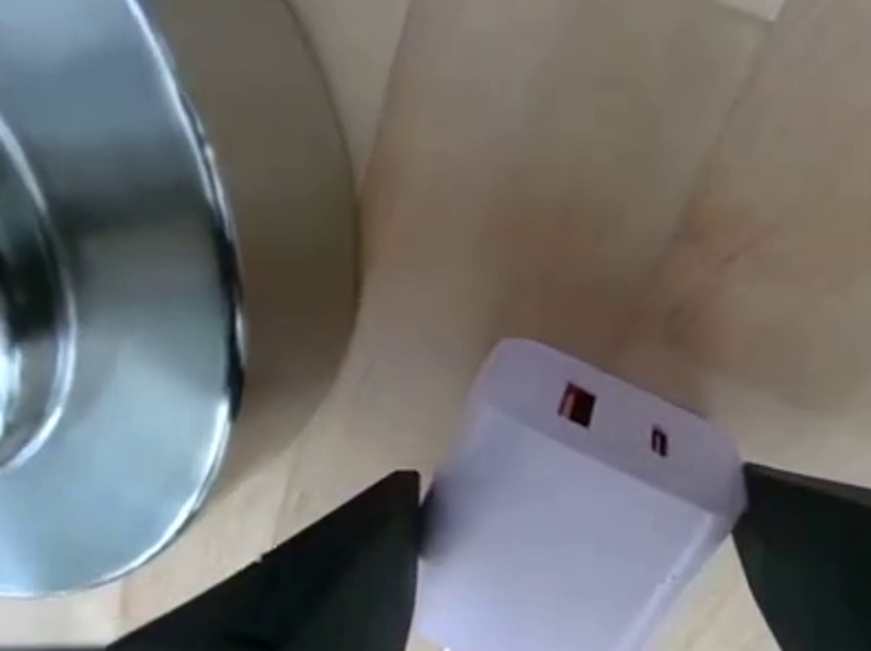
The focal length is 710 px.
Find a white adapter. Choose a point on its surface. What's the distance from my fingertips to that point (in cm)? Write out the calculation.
Where the fingertips would meet: at (588, 501), depth ≈ 10.9 cm
White adapter: at (589, 494), depth ≈ 9.7 cm
Ahead = object depth - fingertip depth = 9.7 - 10.9 = -1.2 cm
Right of the fingertips ≈ -0.1 cm
Down from the fingertips ≈ -0.3 cm
Straight-line distance = √(ahead² + right² + down²) = √((-1.2)² + (-0.1)² + (-0.3)²) = 1.2 cm
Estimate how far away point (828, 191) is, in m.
0.099
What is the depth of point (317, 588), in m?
0.067
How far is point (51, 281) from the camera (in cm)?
8.6
